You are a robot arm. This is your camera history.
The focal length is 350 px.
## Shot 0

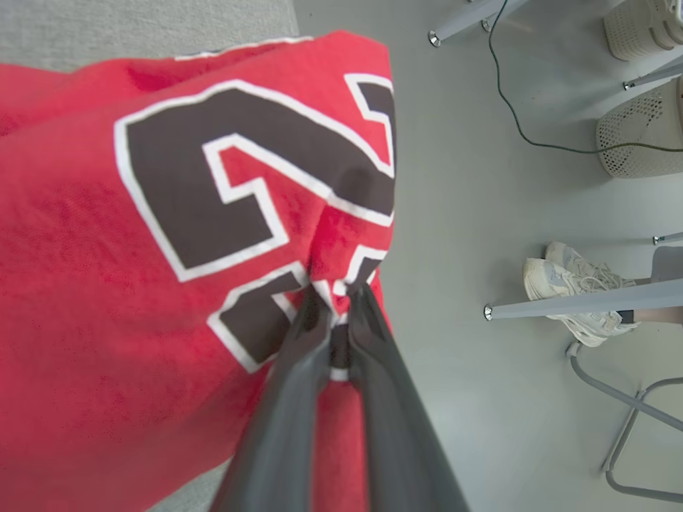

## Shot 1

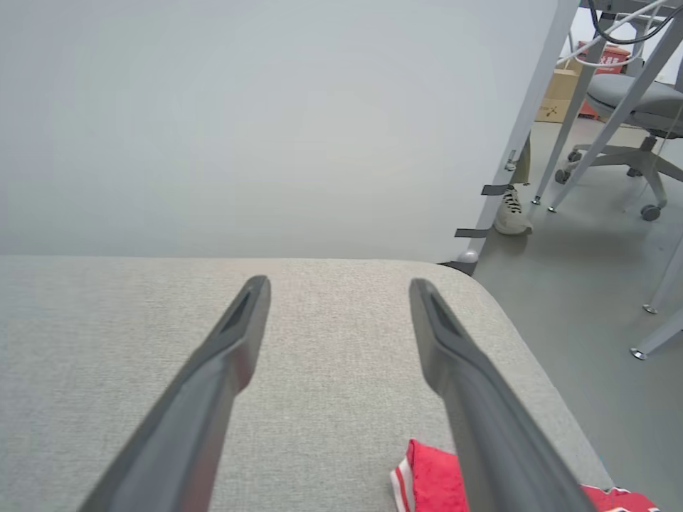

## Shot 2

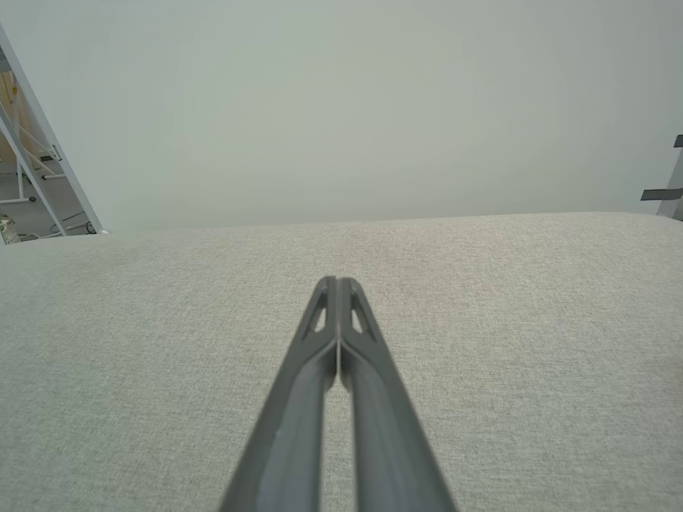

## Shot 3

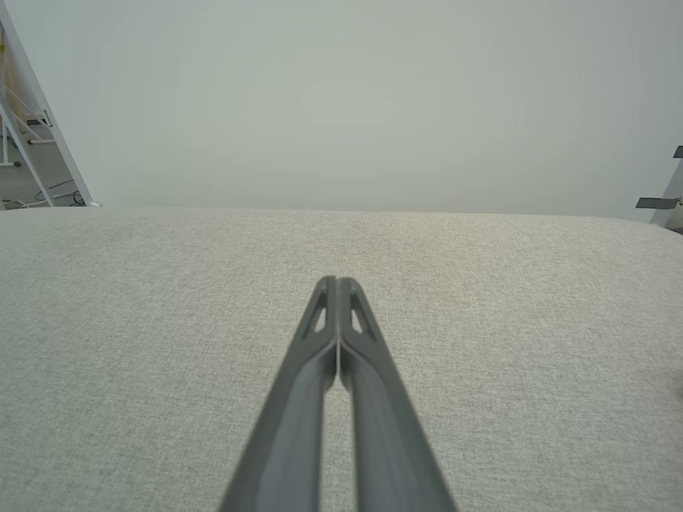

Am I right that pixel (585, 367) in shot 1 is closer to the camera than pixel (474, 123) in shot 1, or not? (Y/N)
N

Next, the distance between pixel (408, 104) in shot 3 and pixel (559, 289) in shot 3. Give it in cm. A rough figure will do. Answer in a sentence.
The distance from pixel (408, 104) in shot 3 to pixel (559, 289) in shot 3 is 40 centimetres.

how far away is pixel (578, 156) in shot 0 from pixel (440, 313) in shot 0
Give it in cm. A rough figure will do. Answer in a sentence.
The distance of pixel (440, 313) in shot 0 from pixel (578, 156) in shot 0 is about 88 centimetres.

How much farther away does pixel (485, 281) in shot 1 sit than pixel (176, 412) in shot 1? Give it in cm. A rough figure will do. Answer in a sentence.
Taking pixel (176, 412) in shot 1 as the reference, pixel (485, 281) in shot 1 is farther away by 112 centimetres.

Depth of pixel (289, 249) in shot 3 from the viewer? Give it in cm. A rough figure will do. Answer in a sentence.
From the lens, pixel (289, 249) in shot 3 is about 37 centimetres away.

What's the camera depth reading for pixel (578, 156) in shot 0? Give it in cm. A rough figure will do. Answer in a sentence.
Pixel (578, 156) in shot 0 lies at roughly 122 centimetres from the camera.

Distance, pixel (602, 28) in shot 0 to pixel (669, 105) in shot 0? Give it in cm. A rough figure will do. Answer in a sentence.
Pixel (669, 105) in shot 0 lies at a distance from pixel (602, 28) in shot 0 of about 60 centimetres.

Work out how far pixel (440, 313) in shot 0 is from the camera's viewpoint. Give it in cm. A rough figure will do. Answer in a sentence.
By my estimate, pixel (440, 313) in shot 0 is 78 centimetres from the camera.

